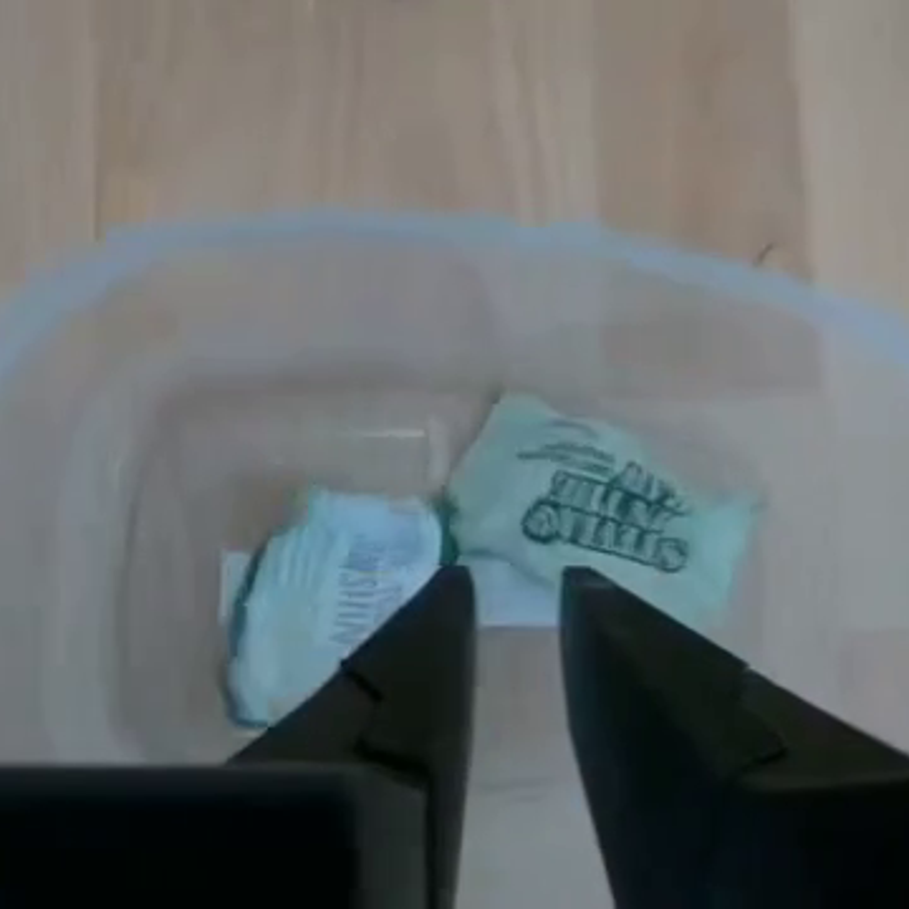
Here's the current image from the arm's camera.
Along the gripper's pointing direction, the green-and-white Stevia sachet located at (566, 501) lies ahead of the fingertips by 4 cm.
With respect to the fingers, the green-and-white Stevia sachet located at (566, 501) is located on the right.
